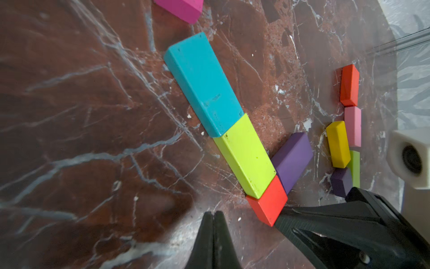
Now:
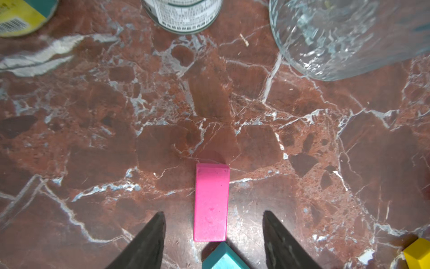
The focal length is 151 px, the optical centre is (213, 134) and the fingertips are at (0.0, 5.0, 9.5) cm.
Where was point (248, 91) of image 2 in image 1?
out of view
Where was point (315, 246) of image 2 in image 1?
[276, 97]
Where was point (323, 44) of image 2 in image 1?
out of view
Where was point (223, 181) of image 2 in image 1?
out of view
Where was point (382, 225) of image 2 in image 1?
[315, 101]
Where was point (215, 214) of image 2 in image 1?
out of view
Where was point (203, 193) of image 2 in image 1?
out of view
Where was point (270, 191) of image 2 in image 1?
[244, 17]
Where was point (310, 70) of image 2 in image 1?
out of view
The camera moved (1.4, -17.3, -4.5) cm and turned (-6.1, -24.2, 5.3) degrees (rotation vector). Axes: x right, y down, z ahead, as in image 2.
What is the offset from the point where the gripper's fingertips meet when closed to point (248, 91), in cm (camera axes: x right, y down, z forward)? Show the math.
Same point in image 1: out of view, so can't triangulate
Depth by eye ~ 14.4 cm
Right of the camera ~ 3.4 cm
Down from the camera ~ -3.8 cm
From the fingertips = (right, down, depth) - fingertips = (3.4, -3.8, 14.4) - (0.0, 5.0, 9.5) = (3.4, -8.8, 4.9) cm
Between the fingers? no
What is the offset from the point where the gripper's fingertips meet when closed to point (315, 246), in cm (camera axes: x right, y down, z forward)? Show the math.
Same point in image 1: (276, 97)
Lens distortion: small
With the camera's turn undone = (276, 97) rotated by (6.1, 24.2, -5.3) degrees = (373, 51)
Shift in y = 51 - 246 = -195 px
Pixels from centre = 51 - 134 = -83 px
Depth = (focal length * move down - pixels from centre * move ahead) / shift = (151 * (-17.3) - (-83) * (-4.5)) / (-195) = (-2612.3 - 373.5) / (-195) = -2985.8 / (-195) = 15.3 cm
Right of the camera ~ 10.4 cm
Down from the camera ~ 10.7 cm
From the fingertips = (right, down, depth) - fingertips = (10.4, 10.7, 15.3) - (0.0, 5.0, 9.5) = (10.4, 5.7, 5.8) cm
Between the fingers? no
